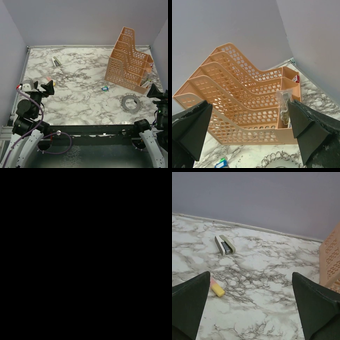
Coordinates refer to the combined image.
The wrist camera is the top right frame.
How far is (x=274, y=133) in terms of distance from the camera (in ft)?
1.34

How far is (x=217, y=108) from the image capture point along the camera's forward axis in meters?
0.51

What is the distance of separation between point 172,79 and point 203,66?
377mm

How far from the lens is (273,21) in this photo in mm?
716

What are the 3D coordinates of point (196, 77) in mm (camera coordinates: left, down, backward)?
(189, -22, -435)

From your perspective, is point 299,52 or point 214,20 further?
point 299,52

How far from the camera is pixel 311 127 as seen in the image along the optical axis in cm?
9.3

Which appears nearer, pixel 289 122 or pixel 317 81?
pixel 289 122

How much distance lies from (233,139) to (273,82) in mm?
284

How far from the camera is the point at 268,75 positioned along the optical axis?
0.67 metres

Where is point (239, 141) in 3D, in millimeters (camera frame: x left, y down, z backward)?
(59, 207, -494)

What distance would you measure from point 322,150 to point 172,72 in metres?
0.83

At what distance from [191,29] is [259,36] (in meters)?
0.34

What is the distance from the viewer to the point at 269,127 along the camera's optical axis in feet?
1.67

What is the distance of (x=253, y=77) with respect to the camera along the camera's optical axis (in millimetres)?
653

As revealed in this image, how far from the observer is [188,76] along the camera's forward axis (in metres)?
0.77

